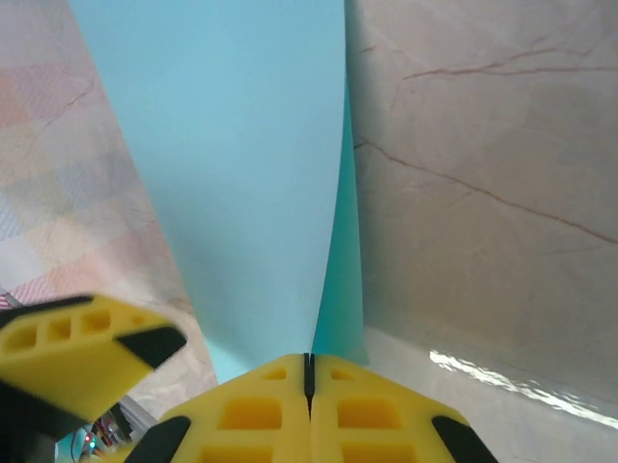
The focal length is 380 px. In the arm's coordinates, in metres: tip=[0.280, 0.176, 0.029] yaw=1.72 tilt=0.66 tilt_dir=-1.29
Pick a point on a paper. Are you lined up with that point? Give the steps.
Paper: pixel (224, 89)
Spot straight below the gripper: (351, 330)
Gap right in the picture ≈ -0.038 m
Gap up in the picture ≈ 0.060 m
Picture right, in the arm's axes = (cos(yaw), sin(yaw)) = (cos(1.72), sin(1.72)) = (-0.149, 0.989)
Picture up, in the arm's axes = (-sin(yaw), cos(yaw)) = (-0.989, -0.149)
Move = gap right × picture right + gap up × picture up = -0.038 × (-0.149, 0.989) + 0.060 × (-0.989, -0.149) = (-0.054, -0.047) m
Target = tip + move = (0.280, 0.176) + (-0.054, -0.047) = (0.226, 0.129) m
Length of the move = √((-0.054)² + (-0.047)²) = 0.072 m
Lined up (within 0.02 m)? 0.072 ≥ 0.02, so no
